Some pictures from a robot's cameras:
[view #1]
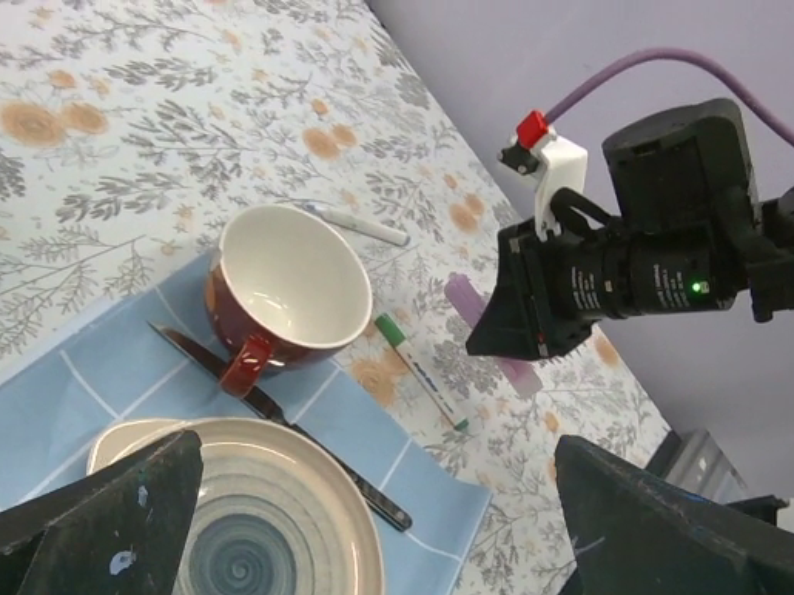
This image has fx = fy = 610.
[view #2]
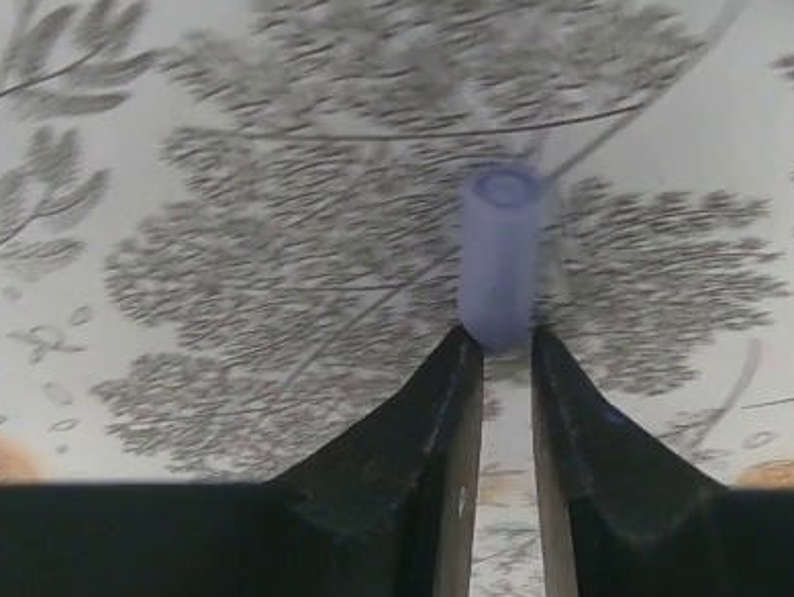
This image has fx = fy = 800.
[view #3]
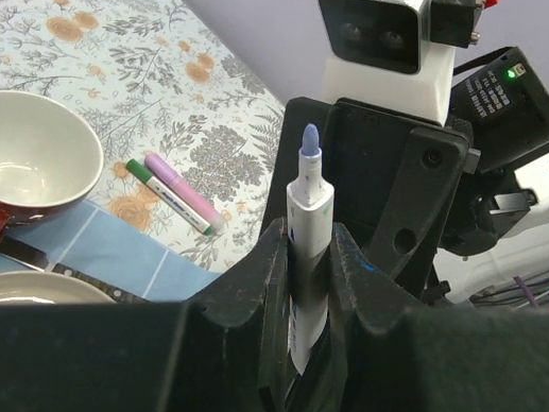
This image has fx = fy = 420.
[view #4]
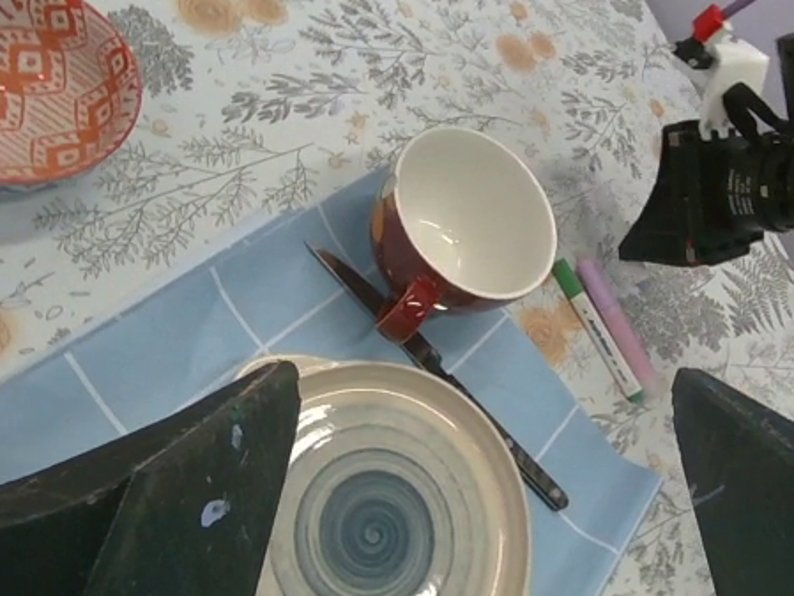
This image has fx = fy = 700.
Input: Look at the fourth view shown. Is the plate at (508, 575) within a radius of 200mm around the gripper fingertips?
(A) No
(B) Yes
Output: (A)
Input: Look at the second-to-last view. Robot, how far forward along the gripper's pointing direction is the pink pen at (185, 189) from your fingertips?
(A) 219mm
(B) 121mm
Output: (A)
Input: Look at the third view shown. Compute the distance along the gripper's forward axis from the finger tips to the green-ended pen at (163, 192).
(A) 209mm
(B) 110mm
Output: (A)
